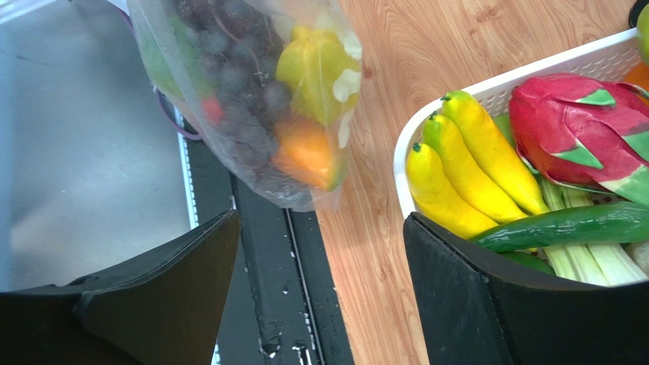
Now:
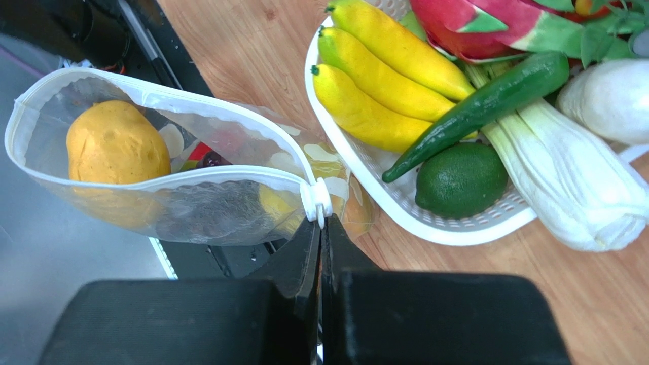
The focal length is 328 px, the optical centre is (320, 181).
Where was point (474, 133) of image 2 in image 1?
[536, 248]
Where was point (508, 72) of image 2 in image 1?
[592, 208]
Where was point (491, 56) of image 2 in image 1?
[573, 183]
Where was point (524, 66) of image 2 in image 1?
[611, 210]
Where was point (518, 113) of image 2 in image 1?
[588, 247]
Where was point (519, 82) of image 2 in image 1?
[601, 222]
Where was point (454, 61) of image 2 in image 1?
[534, 174]
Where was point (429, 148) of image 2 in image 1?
[490, 246]
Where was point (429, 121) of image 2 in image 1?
[494, 220]
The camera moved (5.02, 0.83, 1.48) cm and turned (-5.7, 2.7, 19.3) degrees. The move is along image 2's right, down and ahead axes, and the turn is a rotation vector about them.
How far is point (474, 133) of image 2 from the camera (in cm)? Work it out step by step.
Same point in image 1: (536, 248)
Lens distortion: small
Corrected for the turn = (536, 248) rotated by (5.7, -2.7, -19.3) degrees = (518, 144)
Disparity in x = 518 - 474 = 44 px
Pixels from centre = 518 - 320 = 198 px
Depth = (focal length * move right - pixels from centre * move ahead) / disparity = (328 * 5.02 - 198 * 1.48) / 44 = (1646.56 - 293.04) / 44 = 1353.52 / 44 = 30.8 cm
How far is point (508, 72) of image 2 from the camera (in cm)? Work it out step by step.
Same point in image 1: (592, 208)
Lens distortion: small
Corrected for the turn = (592, 208) rotated by (5.7, -2.7, -19.3) degrees = (558, 89)
Disparity in x = 558 - 508 = 50 px
Pixels from centre = 558 - 320 = 238 px
Depth = (focal length * move right - pixels from centre * move ahead) / disparity = (328 * 5.02 - 238 * 1.48) / 50 = (1646.56 - 352.24) / 50 = 1294.32 / 50 = 25.9 cm
